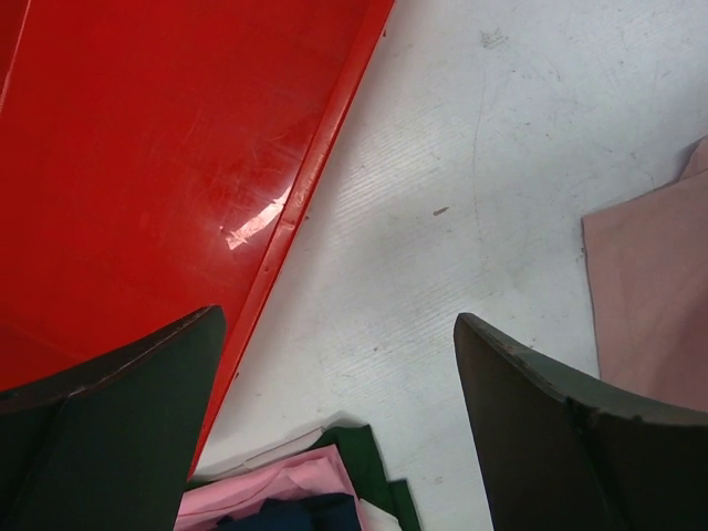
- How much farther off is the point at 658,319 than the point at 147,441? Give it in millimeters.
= 241
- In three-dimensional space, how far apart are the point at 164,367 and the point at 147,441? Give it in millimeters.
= 17
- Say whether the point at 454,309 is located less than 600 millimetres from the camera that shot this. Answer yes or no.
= yes
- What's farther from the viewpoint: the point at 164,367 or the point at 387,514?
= point at 387,514
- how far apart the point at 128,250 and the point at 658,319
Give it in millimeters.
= 431
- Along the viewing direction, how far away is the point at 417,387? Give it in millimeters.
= 365
